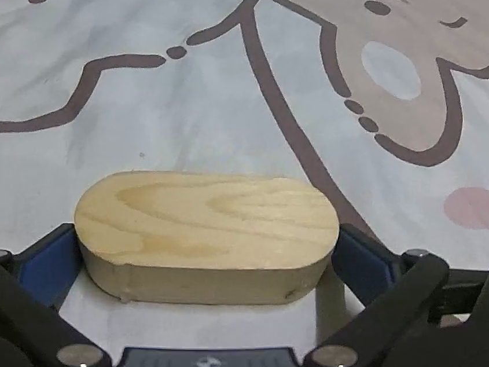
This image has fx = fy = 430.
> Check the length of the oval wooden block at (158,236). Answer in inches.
3.2 in
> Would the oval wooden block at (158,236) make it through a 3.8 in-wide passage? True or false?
True
